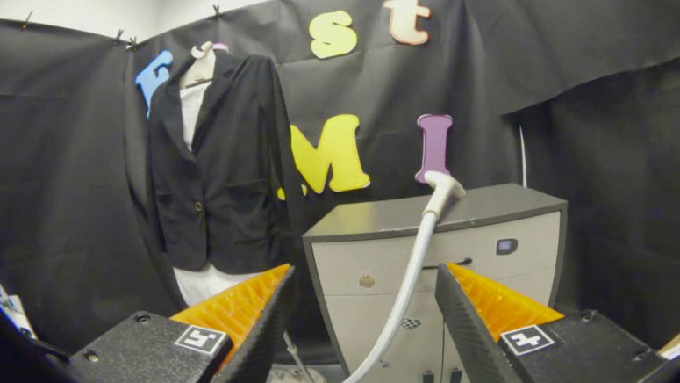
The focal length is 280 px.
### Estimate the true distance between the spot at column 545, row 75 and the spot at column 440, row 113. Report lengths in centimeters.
47.0

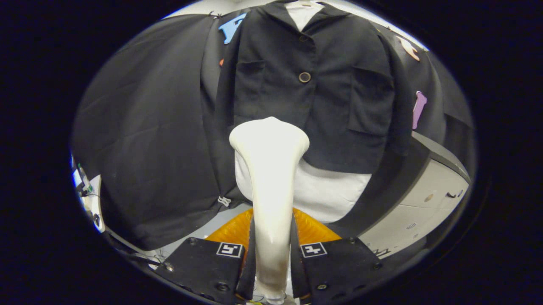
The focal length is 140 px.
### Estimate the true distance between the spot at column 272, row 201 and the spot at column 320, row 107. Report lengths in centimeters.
19.2

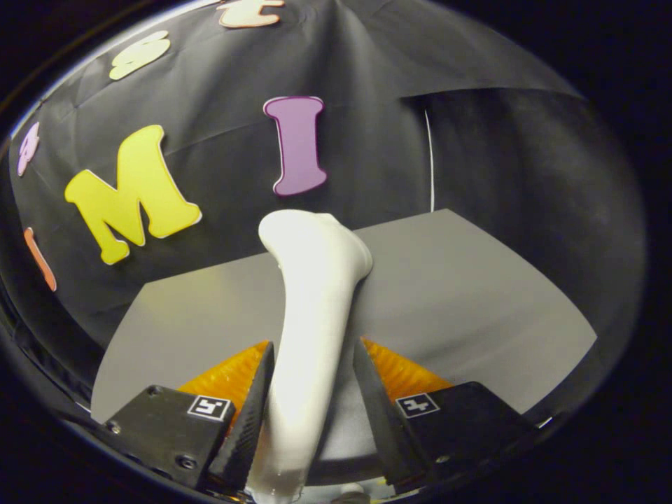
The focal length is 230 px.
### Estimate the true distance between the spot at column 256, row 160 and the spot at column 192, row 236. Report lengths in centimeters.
26.9

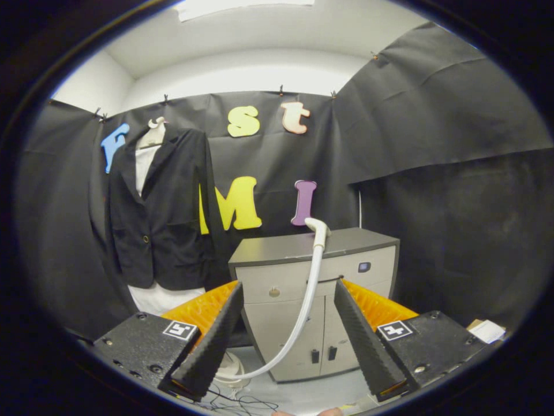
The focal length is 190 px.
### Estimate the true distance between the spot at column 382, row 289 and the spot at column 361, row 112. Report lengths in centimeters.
98.5

